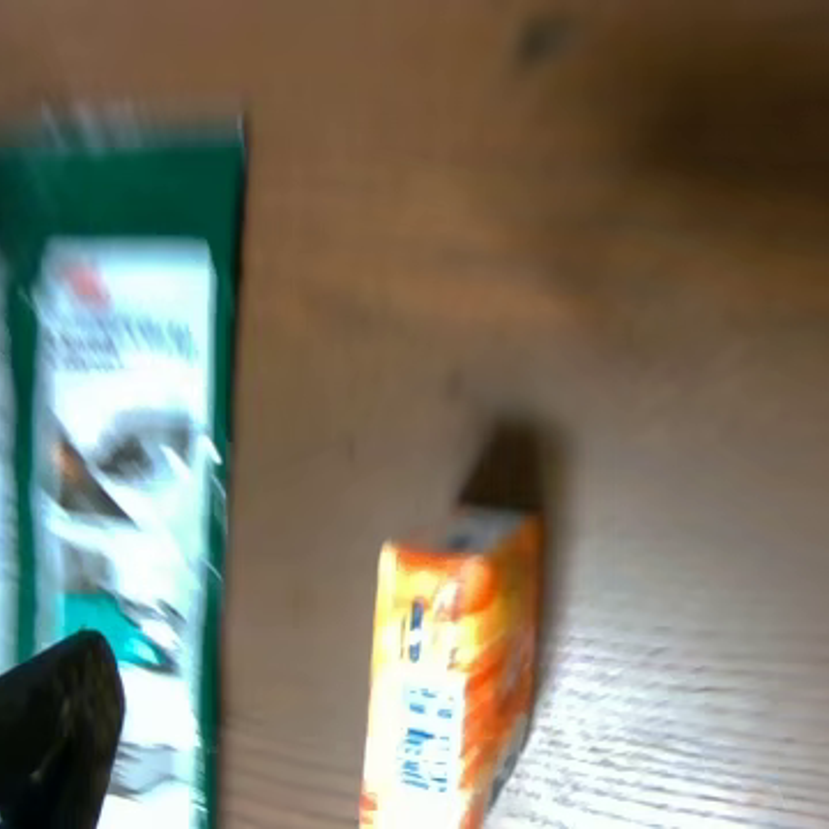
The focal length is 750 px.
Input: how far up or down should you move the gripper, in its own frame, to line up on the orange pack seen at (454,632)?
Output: It's 1.6 inches down.
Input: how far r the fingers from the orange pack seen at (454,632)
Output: Looks like 2.7 inches.
